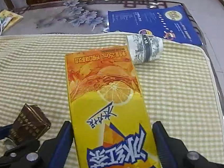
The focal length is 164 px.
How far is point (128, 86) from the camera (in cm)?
13.1
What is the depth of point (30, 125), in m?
0.191
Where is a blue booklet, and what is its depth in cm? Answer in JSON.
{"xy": [154, 22], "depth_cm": 44.9}
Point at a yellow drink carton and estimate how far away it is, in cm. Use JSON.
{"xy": [111, 126], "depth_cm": 11.3}
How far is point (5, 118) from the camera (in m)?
0.292
